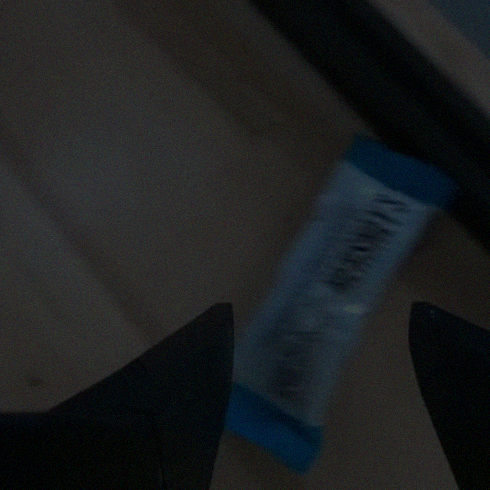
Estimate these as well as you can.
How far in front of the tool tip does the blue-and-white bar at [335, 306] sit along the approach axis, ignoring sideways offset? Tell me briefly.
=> 0.4 in from the fingertips.
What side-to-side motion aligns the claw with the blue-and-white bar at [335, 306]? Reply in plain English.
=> Roughly 0.1 in to the right for the blue-and-white bar at [335, 306].
